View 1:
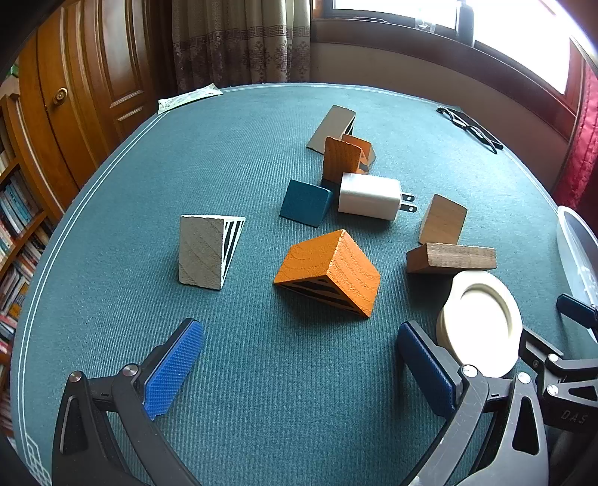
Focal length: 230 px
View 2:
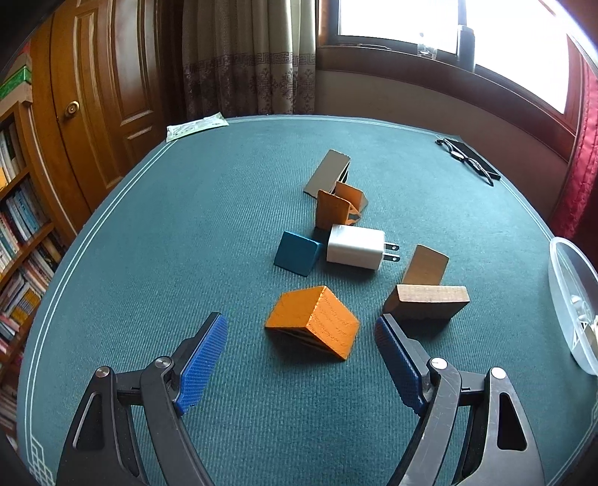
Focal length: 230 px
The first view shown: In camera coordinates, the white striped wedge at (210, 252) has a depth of 4.8 inches.
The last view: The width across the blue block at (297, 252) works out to 1.2 inches.
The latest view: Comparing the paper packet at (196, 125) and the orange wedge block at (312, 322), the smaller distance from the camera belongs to the orange wedge block.
